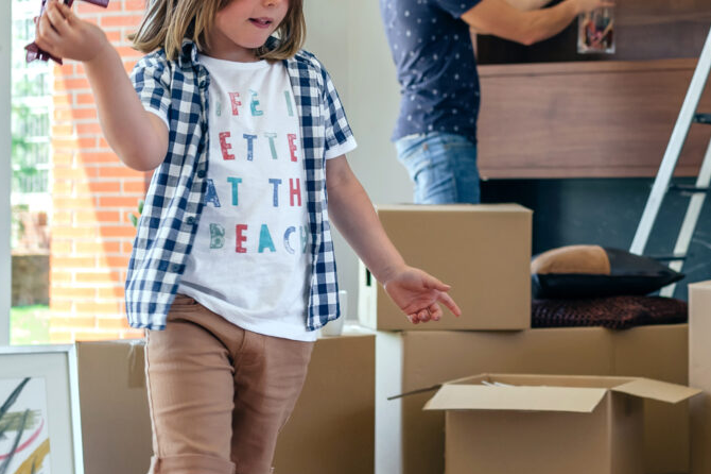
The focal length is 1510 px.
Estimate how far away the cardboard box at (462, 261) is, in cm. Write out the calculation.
Opposite edges: (361, 277), (531, 277)
True size ≈ 35.1 cm
Size in the image = 531 - 361 = 170 px
Depth = focal length * true size / size in the image = 1510 * 35.1 / 170 = 311.8 cm
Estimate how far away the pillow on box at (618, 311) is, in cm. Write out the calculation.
Opposite edges: (531, 313), (687, 313)
True size ≈ 34.4 cm
Size in the image = 687 - 531 = 156 px
Depth = focal length * true size / size in the image = 1510 * 34.4 / 156 = 333.0 cm
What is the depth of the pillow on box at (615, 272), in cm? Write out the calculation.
Opposite edges: (531, 276), (683, 276)
True size ≈ 34.3 cm
Size in the image = 683 - 531 = 152 px
Depth = focal length * true size / size in the image = 1510 * 34.3 / 152 = 340.7 cm
